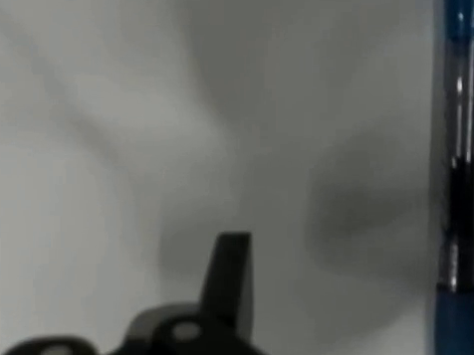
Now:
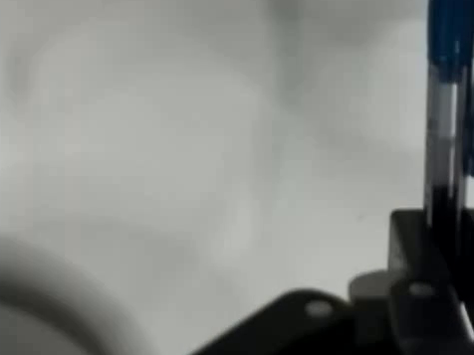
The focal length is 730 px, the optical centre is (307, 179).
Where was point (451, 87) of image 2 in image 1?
moved
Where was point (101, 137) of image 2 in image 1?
out of view
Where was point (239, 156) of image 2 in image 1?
out of view
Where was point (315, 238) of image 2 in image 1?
out of view
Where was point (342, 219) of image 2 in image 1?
out of view
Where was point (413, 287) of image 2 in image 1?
on the gripper
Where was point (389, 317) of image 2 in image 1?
on the gripper
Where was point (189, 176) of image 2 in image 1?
out of view
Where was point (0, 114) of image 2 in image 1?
out of view
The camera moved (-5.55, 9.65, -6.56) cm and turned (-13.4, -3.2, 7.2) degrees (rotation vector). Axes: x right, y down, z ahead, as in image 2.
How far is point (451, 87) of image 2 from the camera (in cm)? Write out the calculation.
Same point in image 1: it moved, so can't triangulate
Depth by eye ≈ 16.5 cm
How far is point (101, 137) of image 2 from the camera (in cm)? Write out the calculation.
Same point in image 1: out of view, so can't triangulate
Depth by eye ≈ 30.7 cm
